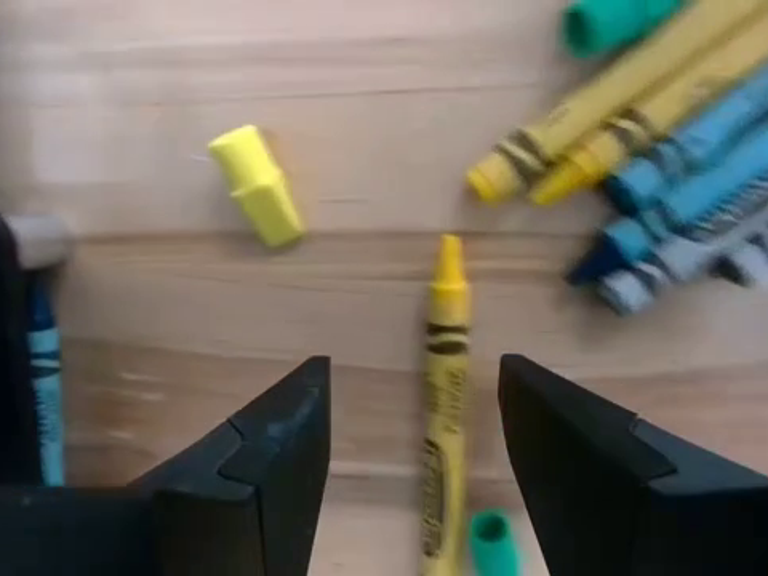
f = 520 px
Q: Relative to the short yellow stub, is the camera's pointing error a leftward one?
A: No.
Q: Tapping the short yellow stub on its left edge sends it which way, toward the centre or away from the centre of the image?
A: Toward the centre.
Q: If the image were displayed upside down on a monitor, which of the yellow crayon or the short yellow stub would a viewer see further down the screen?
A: The short yellow stub.
